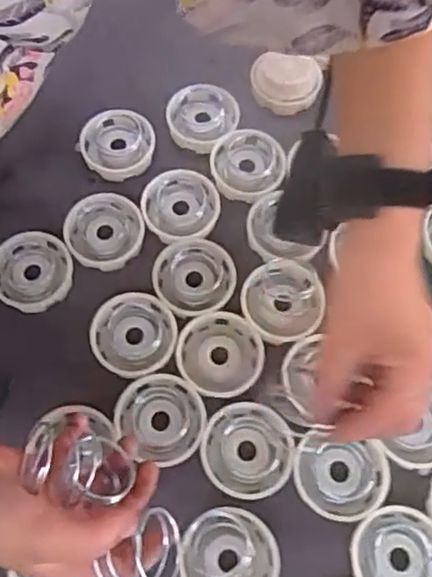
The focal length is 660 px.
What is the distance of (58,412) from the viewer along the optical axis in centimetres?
47.4

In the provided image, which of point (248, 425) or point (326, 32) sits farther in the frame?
point (248, 425)

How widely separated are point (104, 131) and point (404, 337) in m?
0.324

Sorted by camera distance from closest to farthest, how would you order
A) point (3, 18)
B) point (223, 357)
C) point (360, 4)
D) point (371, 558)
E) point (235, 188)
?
1. point (3, 18)
2. point (360, 4)
3. point (371, 558)
4. point (223, 357)
5. point (235, 188)

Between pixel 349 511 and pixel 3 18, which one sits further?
pixel 349 511

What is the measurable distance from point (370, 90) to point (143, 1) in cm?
35.9

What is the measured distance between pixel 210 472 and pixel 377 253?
19.4 centimetres

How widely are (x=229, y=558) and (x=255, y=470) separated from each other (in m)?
0.058

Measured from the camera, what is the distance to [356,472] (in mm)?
460

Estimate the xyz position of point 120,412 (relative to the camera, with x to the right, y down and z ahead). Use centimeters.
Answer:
(-6.6, 8.6, 46.6)

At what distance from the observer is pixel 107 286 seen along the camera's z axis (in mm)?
514

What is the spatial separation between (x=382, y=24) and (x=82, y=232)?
28.8cm

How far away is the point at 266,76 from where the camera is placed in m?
0.568

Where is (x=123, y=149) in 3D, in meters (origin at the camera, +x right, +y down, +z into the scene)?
(-0.079, -0.118, 0.555)

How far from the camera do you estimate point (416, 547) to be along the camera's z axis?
0.444 metres

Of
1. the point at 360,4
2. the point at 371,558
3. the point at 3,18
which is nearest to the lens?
the point at 3,18

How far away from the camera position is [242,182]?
548mm

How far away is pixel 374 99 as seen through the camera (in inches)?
13.91

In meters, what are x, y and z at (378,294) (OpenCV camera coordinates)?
(0.085, 0.003, 0.355)

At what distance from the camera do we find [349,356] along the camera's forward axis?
36.4 cm

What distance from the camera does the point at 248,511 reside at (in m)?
0.449

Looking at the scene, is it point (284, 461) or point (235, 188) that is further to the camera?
point (235, 188)

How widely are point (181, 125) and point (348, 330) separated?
0.933 ft
